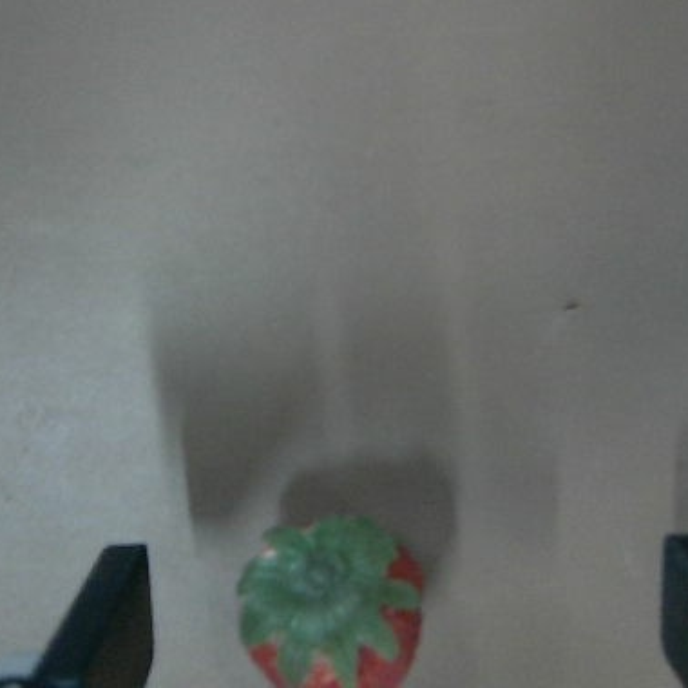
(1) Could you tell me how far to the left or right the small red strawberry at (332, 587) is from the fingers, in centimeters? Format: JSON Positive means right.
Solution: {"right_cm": -1.3}
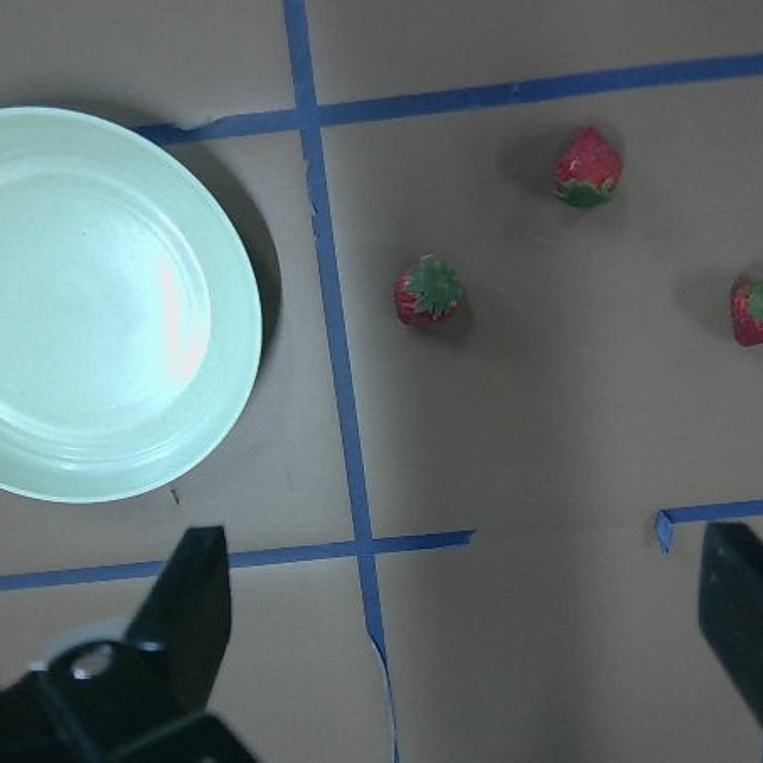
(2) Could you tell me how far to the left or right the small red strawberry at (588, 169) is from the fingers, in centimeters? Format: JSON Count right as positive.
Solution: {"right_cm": 6.6}
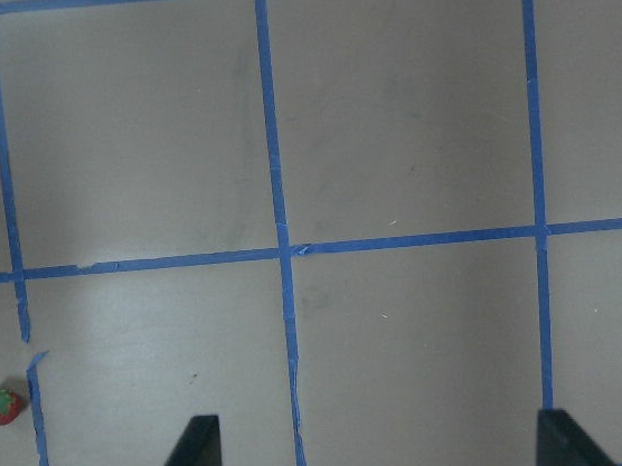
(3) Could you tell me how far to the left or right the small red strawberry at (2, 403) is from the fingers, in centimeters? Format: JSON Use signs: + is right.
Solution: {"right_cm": -31.1}
